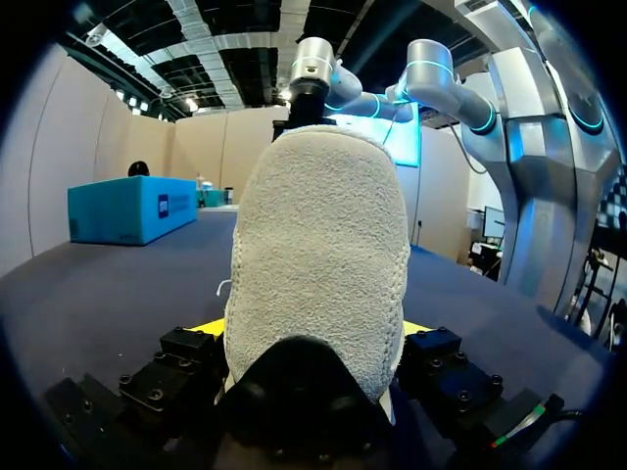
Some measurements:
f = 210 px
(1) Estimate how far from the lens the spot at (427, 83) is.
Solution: approx. 12 inches
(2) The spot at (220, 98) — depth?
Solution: approx. 164 inches
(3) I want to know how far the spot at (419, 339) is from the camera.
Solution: approx. 3 inches
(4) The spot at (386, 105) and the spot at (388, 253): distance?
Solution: approx. 30 inches
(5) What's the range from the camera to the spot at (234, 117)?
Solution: approx. 82 inches
